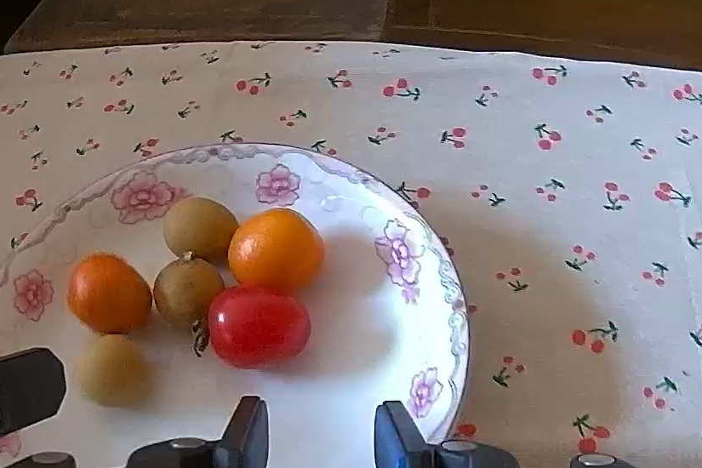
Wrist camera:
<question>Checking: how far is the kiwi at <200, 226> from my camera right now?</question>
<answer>0.244 m</answer>
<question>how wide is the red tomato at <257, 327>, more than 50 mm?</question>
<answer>No</answer>
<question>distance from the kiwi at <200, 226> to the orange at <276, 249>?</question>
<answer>0.035 m</answer>
